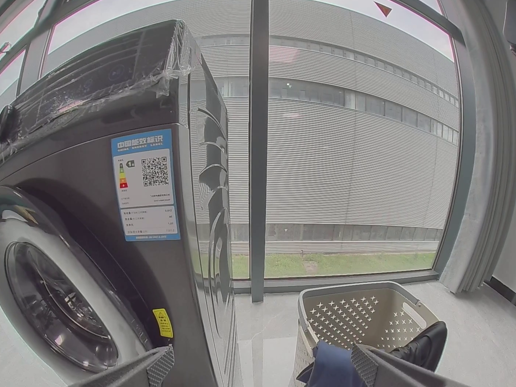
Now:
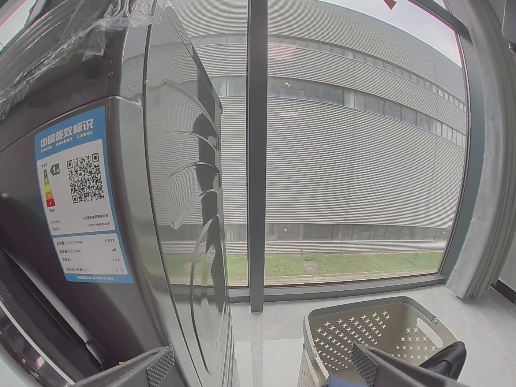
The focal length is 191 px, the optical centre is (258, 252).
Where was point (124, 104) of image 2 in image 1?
[180, 128]
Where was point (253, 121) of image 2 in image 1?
[256, 127]
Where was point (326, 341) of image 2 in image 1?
[319, 322]
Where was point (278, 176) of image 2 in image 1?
[280, 176]
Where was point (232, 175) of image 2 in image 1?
[236, 174]
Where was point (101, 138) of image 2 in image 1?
[168, 148]
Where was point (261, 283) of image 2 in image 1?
[261, 276]
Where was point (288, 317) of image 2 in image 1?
[286, 306]
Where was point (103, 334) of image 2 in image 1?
[146, 284]
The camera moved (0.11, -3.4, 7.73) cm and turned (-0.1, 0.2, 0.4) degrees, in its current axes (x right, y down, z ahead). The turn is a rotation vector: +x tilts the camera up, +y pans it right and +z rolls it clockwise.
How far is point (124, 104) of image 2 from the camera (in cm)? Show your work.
Match in image 1: (180, 128)
Lens distortion: too large to triangulate
Estimated depth ~ 7.5 cm
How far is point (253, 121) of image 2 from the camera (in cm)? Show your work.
Match in image 1: (256, 127)
Lens distortion: too large to triangulate
Estimated depth ~ 59.9 cm
